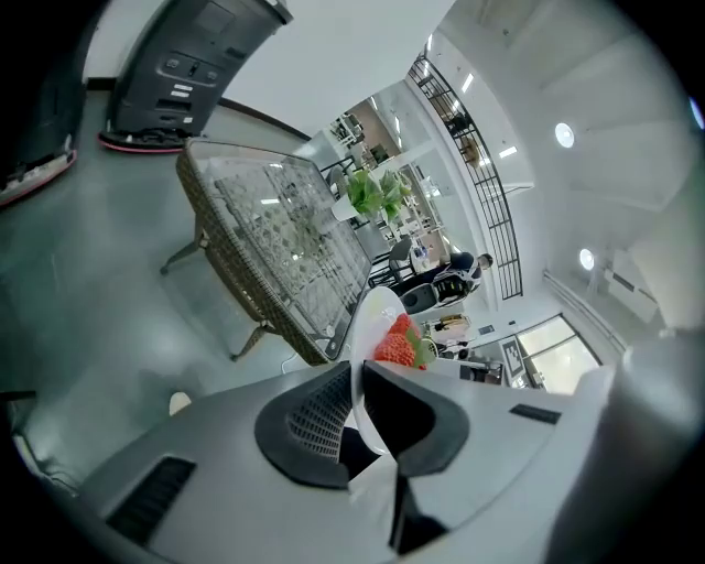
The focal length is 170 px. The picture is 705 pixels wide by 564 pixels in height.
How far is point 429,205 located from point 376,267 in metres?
2.84

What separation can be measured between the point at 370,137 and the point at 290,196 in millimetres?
6976

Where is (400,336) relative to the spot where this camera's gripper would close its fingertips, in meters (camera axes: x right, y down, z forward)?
(0.034, -0.002, 0.035)

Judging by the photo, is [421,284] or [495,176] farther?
[495,176]

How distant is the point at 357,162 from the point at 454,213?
3.59 metres

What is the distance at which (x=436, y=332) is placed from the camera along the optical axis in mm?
4769

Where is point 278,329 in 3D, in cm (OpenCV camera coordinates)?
(-16.8, 10.9, 33.8)

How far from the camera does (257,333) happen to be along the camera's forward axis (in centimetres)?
56.7

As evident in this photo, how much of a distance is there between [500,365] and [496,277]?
574.8 cm

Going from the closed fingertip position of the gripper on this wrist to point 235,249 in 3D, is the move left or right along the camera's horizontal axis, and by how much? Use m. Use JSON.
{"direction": "left", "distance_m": 0.228}

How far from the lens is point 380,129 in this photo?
494.5cm

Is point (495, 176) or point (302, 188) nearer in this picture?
point (302, 188)

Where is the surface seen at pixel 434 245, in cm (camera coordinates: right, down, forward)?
(265.5, -117.5, 517.9)

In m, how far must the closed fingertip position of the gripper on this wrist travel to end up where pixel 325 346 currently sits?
0.30

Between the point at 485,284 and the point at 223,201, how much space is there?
602.6cm

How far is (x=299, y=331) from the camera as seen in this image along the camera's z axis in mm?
329

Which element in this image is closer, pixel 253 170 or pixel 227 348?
pixel 253 170

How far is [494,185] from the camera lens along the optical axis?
3.38 m

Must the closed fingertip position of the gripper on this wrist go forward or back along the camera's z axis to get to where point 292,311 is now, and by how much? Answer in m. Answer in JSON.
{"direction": "forward", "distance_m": 0.224}

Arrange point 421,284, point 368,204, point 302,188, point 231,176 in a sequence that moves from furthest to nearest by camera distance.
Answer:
point 421,284, point 368,204, point 302,188, point 231,176

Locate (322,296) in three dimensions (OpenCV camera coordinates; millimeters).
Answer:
(-90, 46, 453)

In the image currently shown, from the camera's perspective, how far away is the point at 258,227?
0.33 m

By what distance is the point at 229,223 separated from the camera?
0.26 m

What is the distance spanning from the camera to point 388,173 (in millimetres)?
583

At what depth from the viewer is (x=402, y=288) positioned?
1.99 metres

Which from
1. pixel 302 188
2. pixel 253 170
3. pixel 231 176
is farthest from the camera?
pixel 302 188

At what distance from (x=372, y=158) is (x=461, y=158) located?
332.2 cm
